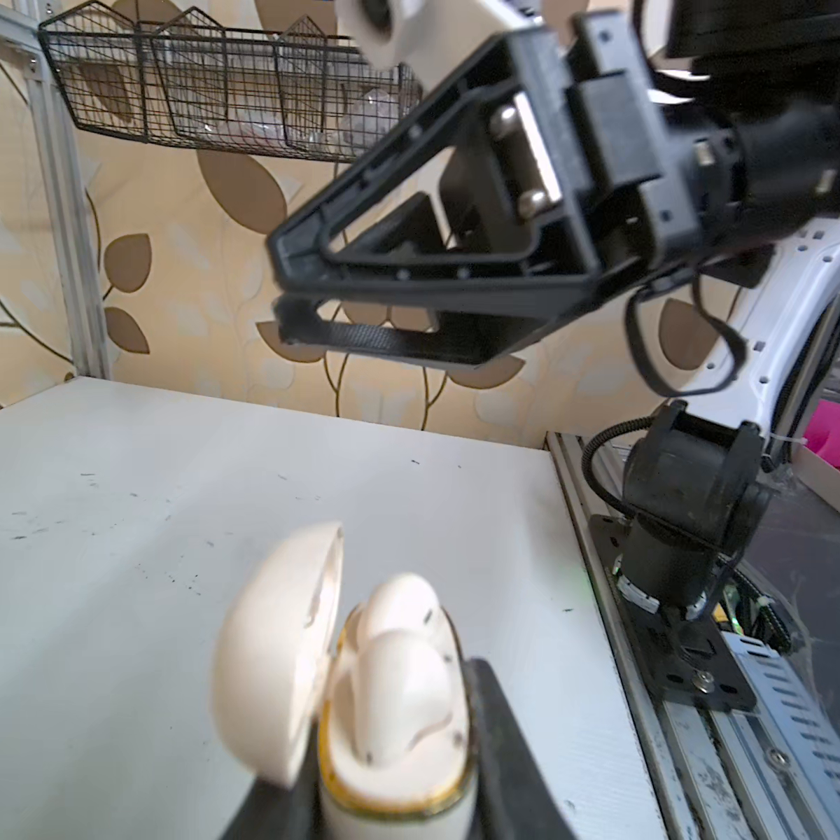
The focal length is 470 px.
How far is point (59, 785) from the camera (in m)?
0.239
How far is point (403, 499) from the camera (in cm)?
50.0
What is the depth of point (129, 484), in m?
0.476
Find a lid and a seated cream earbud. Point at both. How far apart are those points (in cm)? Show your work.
Lid: pixel (272, 649), depth ≈ 6.7 cm
Seated cream earbud: pixel (403, 684), depth ≈ 6.5 cm
Gap in the image plane ≈ 1.9 cm
Depth gap = 6.7 − 6.5 = 0.2 cm
Distance = √(gap in the image plane² + depth gap²) = √(1.9² + 0.2²) = 1.9 cm
